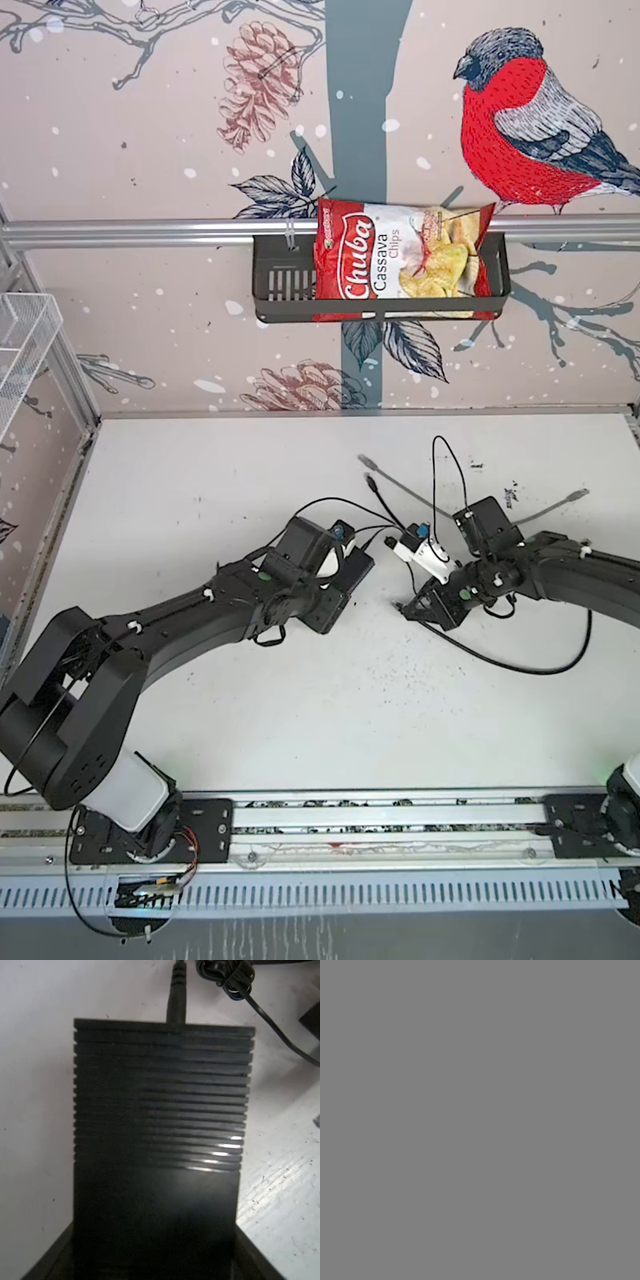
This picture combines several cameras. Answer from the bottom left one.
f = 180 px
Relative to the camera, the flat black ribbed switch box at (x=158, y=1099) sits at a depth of 6.7 cm.
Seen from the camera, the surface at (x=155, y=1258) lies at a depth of 7.2 cm.
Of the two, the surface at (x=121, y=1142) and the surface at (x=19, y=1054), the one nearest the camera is the surface at (x=121, y=1142).
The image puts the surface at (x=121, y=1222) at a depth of 7.1 cm.
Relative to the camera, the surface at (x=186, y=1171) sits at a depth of 7.0 cm.
